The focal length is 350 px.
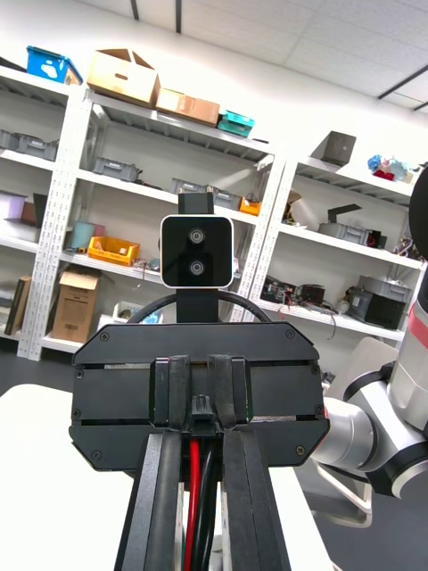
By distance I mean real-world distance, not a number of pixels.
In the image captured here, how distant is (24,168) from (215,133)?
53.71 inches

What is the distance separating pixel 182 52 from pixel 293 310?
6.808ft

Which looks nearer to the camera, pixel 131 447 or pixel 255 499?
pixel 255 499

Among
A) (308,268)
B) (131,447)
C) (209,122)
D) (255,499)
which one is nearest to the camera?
(255,499)

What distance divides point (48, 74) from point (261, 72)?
59.24 inches

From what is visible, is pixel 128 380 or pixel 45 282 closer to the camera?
pixel 128 380

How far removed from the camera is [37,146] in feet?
7.317

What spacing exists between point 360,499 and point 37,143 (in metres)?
2.527

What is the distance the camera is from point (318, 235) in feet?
7.939

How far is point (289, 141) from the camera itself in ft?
8.834

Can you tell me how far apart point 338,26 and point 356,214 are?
1261mm

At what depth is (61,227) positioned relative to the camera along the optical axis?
2264 millimetres

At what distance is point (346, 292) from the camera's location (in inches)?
111.64

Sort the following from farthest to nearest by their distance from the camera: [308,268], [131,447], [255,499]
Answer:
[308,268] → [131,447] → [255,499]

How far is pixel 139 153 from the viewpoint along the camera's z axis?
8.671 feet

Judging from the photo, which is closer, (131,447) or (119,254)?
(131,447)

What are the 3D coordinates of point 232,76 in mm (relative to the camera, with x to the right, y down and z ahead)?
(160, -1567, 2614)

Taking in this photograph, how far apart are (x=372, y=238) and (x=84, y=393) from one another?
277.9cm

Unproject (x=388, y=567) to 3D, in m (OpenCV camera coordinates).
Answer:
(0.768, 1.232, 1.502)

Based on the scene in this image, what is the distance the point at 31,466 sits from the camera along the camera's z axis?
2.111ft

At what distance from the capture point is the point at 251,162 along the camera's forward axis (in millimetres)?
2700

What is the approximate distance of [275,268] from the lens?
2.775 metres

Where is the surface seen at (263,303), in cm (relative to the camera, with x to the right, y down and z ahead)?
(36.7, 13.8, 245.8)
